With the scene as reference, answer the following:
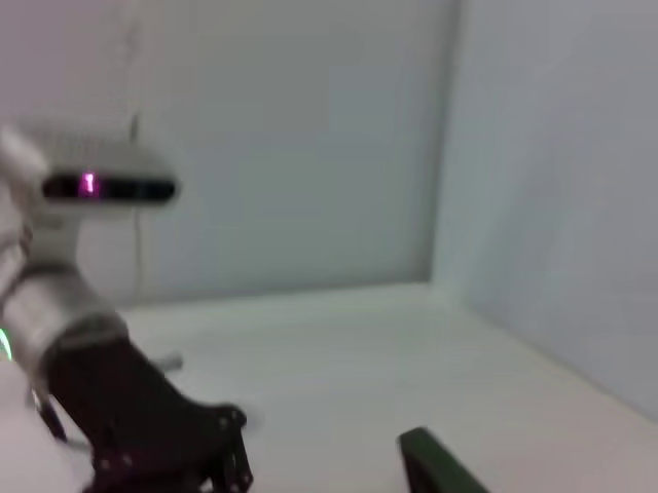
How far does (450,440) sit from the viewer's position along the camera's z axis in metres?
0.51

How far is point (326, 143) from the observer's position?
775mm

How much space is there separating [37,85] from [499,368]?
21.86 inches

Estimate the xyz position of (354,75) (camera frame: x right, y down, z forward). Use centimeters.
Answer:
(2.2, -21.0, 75.7)

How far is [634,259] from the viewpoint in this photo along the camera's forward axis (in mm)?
587

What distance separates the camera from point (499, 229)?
2.512 feet

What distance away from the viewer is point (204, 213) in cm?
74.3

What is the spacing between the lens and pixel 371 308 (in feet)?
2.59

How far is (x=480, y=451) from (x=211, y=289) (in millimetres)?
411

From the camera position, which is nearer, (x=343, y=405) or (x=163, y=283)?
(x=343, y=405)

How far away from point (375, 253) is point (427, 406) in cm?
32.1

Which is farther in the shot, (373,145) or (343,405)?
(373,145)

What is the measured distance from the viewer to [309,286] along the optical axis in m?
0.84

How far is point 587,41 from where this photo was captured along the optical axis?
24.37 inches

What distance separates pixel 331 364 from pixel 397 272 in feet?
0.91

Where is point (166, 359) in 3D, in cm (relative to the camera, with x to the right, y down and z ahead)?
(-17.2, 11.3, 63.1)
